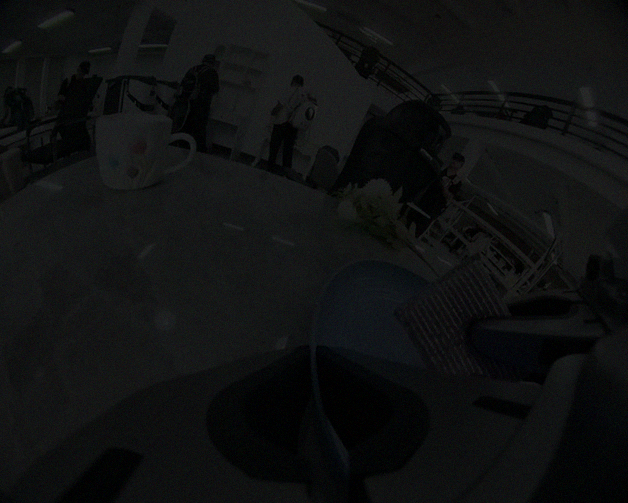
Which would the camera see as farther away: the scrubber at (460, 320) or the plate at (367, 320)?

the plate

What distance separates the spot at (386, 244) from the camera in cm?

36.6 cm

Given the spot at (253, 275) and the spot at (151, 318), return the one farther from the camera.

the spot at (253, 275)

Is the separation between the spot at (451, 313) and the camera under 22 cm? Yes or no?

yes

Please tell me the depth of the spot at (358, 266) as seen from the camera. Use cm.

18.2 cm

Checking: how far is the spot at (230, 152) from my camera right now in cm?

284.8 cm

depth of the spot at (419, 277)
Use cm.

21.4 cm

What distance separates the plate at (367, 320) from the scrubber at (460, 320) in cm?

8.1 cm

